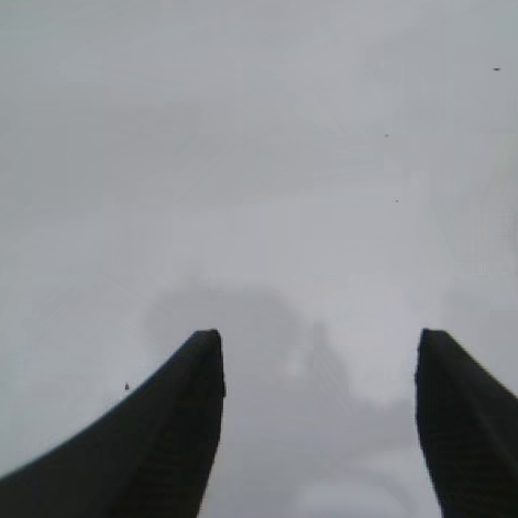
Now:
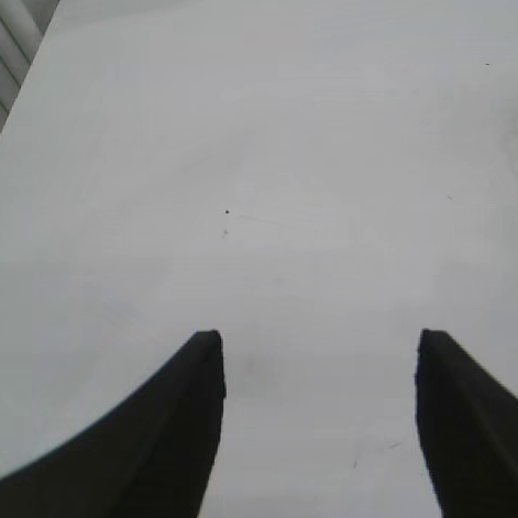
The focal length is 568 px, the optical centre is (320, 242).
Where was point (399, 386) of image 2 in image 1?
out of view
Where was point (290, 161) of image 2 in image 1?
[203, 280]
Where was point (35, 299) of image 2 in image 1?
out of view
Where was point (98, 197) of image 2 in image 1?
out of view
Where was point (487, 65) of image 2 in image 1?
[475, 69]
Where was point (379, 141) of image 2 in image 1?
[325, 234]
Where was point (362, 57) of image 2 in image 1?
[292, 65]
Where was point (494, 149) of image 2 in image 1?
[482, 236]
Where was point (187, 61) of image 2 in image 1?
[29, 90]
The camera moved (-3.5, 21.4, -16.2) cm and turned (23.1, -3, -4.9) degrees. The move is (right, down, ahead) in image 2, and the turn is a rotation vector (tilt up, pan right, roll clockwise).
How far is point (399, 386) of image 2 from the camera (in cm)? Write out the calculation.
Same point in image 1: out of view, so can't triangulate
Estimated depth: about 35.0 cm
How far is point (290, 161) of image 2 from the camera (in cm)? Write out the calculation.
Same point in image 1: (203, 280)
Lens distortion: small
Without the rotation = (203, 280) rotated by (-23.1, 3, 4.9) degrees = (209, 518)
Disparity in y = 518 - 161 = 357 px
Pixels from centre = 518 - 242 = 276 px
Depth = (focal length * move down - pixels from centre * move ahead) / disparity = (568 * 21.4 - 276 * (-16.2)) / 357 = (12155.2 - (-4471.2)) / 357 = 16626.4 / 357 = 46.6 cm
